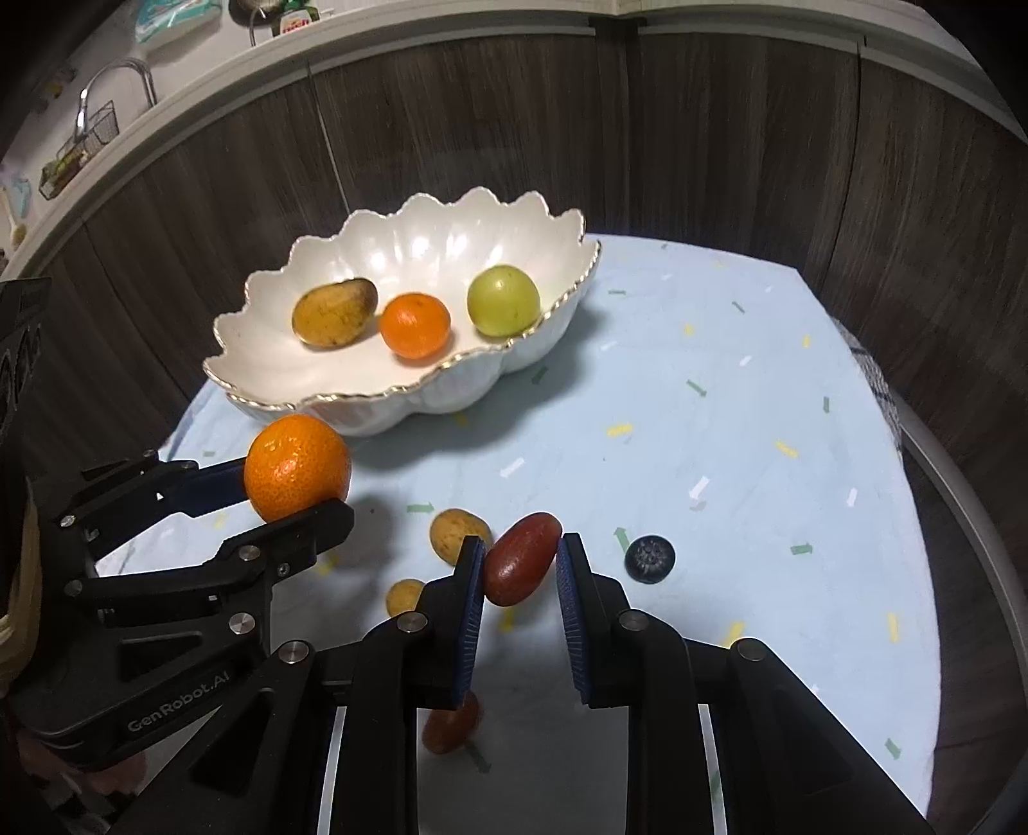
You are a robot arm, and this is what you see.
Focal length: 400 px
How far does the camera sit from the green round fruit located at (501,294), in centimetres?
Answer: It's 23 centimetres away.
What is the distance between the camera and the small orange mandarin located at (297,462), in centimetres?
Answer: Its depth is about 12 centimetres.
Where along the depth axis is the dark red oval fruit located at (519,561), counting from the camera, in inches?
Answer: Looks like 4 inches.
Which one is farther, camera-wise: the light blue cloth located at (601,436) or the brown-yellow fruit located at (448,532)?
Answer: That would be the light blue cloth.
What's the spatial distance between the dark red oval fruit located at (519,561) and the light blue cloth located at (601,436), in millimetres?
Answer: 116 millimetres
